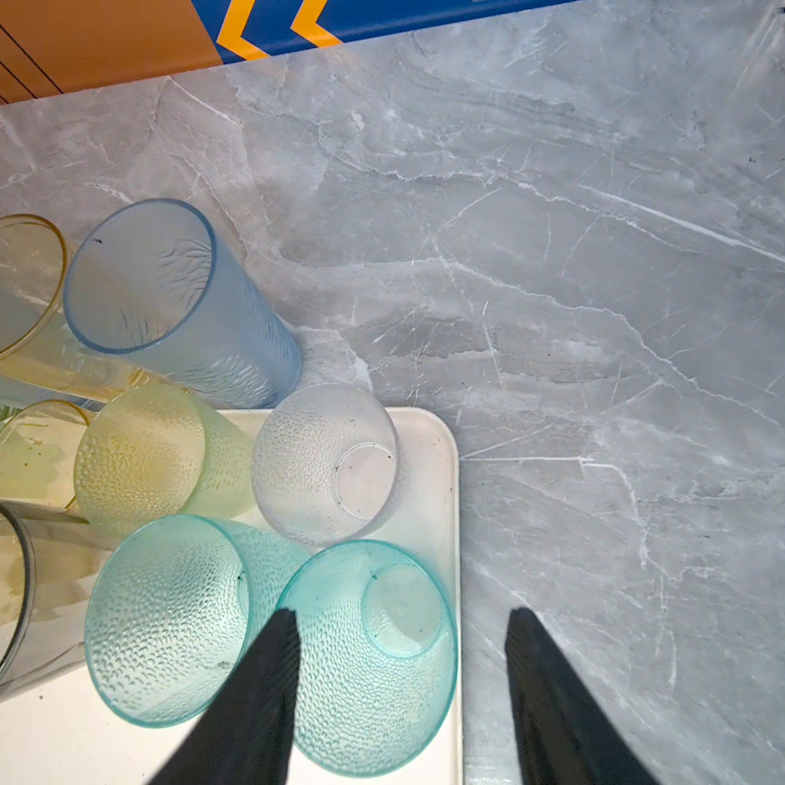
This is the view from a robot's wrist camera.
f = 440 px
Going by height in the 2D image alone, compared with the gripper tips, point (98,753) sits lower.
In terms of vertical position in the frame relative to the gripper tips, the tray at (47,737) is further down.
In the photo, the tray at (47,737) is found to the left of the gripper.
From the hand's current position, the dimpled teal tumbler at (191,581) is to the left.
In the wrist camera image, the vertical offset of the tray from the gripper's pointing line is 9.6 inches down.
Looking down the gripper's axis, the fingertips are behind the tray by 4.0 inches.
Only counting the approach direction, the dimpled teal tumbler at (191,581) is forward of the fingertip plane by 4.7 inches.
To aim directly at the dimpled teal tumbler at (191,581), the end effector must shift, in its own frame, down.
